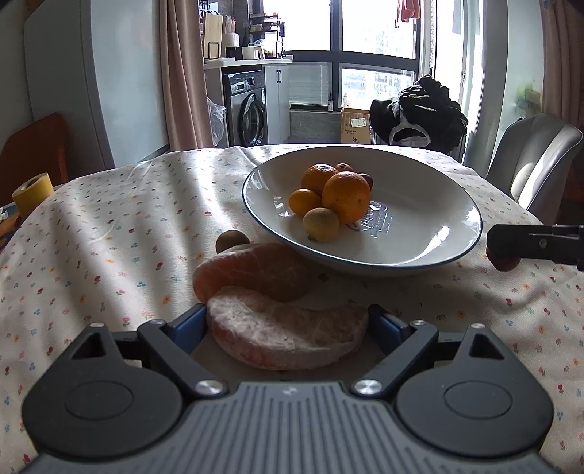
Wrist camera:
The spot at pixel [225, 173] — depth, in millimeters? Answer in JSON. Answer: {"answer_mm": 343}
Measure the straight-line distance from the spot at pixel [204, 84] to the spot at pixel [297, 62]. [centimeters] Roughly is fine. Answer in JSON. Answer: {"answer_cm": 174}
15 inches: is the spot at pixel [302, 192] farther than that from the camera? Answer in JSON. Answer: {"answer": false}
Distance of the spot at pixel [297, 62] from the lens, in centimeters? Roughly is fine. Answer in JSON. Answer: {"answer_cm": 229}
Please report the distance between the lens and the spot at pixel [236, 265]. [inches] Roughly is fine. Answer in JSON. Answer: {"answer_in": 6}
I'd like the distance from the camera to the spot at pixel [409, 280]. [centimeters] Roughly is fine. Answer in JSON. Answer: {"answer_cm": 18}
